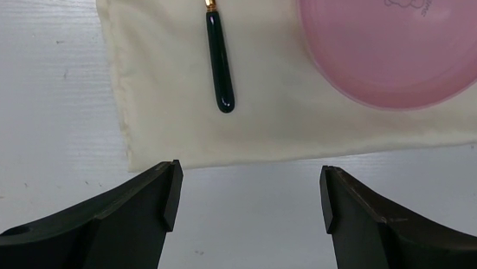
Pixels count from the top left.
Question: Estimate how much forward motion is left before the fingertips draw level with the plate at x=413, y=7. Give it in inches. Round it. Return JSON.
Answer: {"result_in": 7}

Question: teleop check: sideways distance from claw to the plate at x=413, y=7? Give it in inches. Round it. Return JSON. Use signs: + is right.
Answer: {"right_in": 5}

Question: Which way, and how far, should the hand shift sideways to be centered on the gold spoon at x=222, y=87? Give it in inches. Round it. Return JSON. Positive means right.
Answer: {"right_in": -1}

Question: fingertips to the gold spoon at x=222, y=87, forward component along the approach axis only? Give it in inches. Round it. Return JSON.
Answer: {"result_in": 5}

